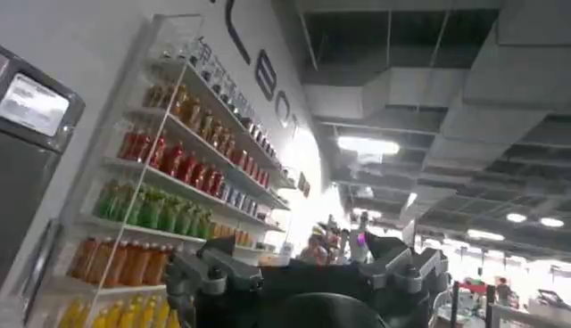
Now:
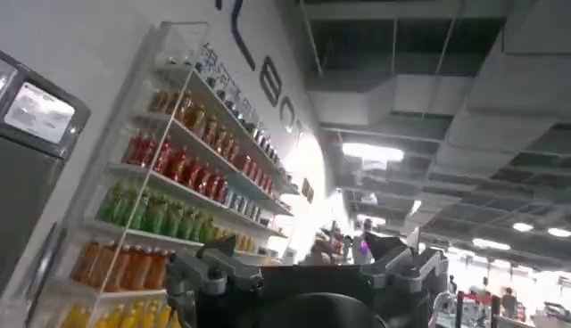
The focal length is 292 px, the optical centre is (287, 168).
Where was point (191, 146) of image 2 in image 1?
[187, 141]
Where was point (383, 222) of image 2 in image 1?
[378, 215]
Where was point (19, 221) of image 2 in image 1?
[15, 216]
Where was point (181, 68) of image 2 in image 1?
[175, 61]
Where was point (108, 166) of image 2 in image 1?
[103, 161]
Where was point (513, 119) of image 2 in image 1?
[507, 111]
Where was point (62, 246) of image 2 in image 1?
[58, 243]
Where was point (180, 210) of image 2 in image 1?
[177, 205]
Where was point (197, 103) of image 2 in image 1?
[192, 98]
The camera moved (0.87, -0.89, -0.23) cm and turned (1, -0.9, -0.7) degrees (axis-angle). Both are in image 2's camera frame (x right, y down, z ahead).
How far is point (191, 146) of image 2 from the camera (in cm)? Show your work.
Match in image 1: (187, 141)
Lens distortion: small
With the camera's turn undone = (187, 141) rotated by (-1, 0.9, 0.7) degrees = (193, 145)
Disparity in x = 193 - 191 = 2 px, too small to triangulate
Depth ≈ 187.9 cm
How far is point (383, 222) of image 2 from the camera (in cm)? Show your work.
Match in image 1: (378, 215)
Lens distortion: small
With the camera's turn undone = (378, 215) rotated by (-1, 0.9, 0.7) degrees = (383, 222)
Disparity in x = 383 - 383 = 0 px, too small to triangulate
Depth ≈ 754.2 cm
